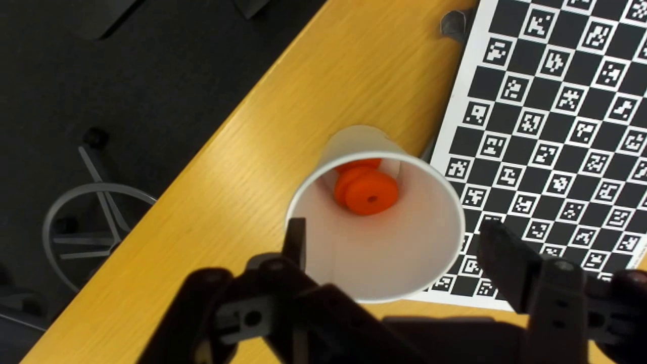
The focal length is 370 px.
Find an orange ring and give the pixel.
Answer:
(371, 189)

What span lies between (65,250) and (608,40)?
1655mm

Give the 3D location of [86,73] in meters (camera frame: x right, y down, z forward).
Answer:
(-0.797, -0.371, 1.242)

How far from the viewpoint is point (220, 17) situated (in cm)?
116.1

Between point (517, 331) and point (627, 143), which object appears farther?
point (627, 143)

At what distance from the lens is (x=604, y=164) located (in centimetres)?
27.0

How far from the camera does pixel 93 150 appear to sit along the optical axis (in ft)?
4.287

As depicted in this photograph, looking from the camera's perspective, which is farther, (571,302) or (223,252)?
(223,252)

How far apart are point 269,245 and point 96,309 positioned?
0.185 m

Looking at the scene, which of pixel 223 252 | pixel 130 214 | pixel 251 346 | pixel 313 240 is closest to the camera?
pixel 313 240

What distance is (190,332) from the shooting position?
3.48 inches

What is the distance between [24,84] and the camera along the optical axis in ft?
4.132

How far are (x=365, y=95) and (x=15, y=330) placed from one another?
0.766m

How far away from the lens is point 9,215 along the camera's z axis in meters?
1.456

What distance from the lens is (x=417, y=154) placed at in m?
0.283

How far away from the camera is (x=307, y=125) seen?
0.277 meters

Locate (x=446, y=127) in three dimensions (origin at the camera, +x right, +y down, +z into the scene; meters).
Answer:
(0.083, -0.039, 0.253)

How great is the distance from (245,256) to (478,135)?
212mm

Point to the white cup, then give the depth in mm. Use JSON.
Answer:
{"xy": [384, 262], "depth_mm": 222}
